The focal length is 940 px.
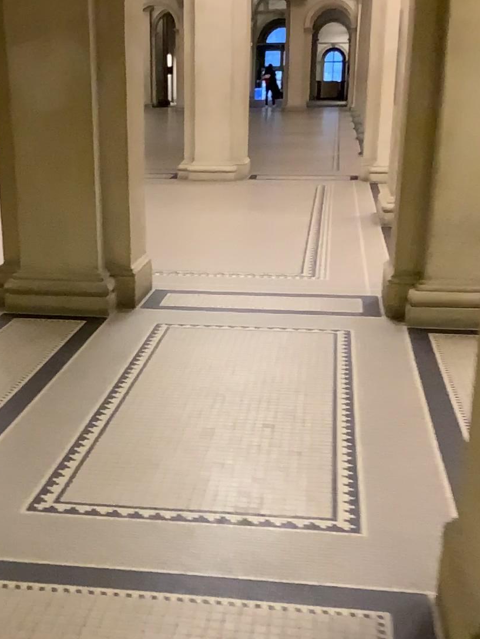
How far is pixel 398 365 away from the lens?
16.5 ft

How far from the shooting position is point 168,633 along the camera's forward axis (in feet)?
8.48

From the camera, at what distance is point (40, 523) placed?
323cm

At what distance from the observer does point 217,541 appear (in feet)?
10.3

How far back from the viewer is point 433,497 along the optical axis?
3.49 m

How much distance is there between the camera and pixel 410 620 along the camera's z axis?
2.68 meters

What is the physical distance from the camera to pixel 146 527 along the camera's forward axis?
127 inches

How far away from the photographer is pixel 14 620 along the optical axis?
2625 millimetres

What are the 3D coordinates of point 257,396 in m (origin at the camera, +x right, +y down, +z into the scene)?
(0.08, 0.37, 4.53)

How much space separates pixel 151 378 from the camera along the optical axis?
475 cm
